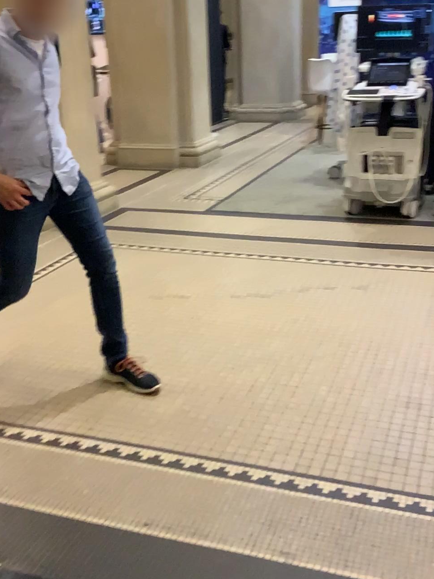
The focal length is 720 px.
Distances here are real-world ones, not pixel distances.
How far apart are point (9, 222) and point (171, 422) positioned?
96 centimetres

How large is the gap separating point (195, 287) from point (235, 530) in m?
2.16

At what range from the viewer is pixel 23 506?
230cm

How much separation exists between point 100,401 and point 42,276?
175 centimetres

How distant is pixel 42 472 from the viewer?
248cm

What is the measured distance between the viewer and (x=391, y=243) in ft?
15.7

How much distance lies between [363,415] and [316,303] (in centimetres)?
123

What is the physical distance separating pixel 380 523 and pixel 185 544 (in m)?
0.57

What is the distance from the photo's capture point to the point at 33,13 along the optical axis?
2.53m

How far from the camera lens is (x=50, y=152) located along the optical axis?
277 cm

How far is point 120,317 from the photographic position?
3764mm

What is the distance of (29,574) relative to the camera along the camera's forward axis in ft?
6.65

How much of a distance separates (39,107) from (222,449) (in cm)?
142

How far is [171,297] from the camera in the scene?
4050 mm

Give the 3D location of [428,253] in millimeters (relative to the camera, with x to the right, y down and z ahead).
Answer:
(1346, -231, 4596)

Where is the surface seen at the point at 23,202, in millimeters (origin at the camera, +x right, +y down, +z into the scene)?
(-724, -324, 2686)

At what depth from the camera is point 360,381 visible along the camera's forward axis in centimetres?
300

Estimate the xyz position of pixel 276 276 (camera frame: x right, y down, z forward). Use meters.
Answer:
(0.36, -0.08, 4.34)
